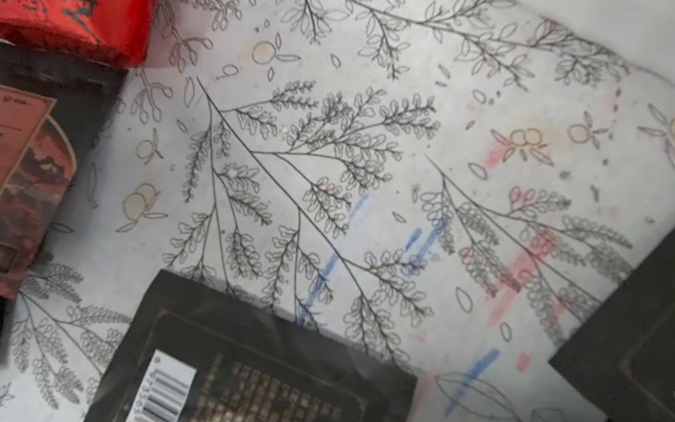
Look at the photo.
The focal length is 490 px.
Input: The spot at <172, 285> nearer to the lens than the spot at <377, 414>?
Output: No
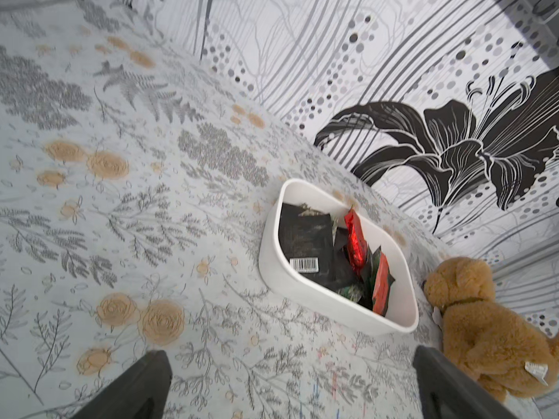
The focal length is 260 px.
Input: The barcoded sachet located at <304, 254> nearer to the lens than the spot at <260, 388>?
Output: No
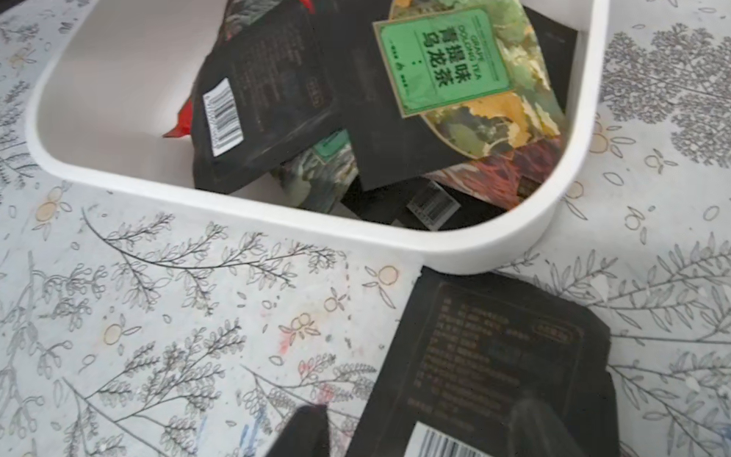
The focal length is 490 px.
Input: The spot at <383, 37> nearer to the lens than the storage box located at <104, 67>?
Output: Yes
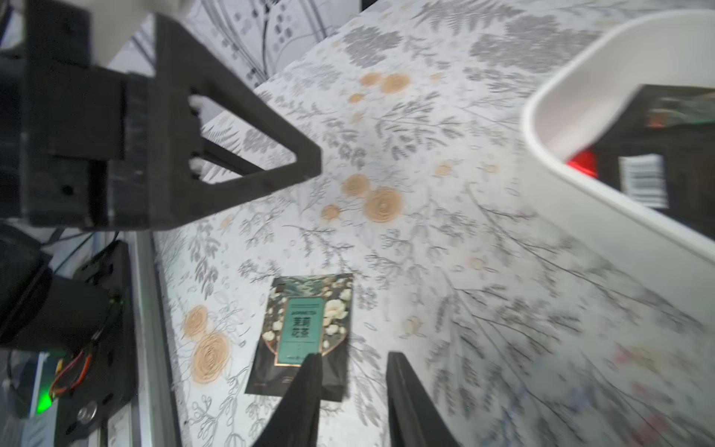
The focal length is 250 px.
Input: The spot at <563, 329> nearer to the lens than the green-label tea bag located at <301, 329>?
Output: Yes
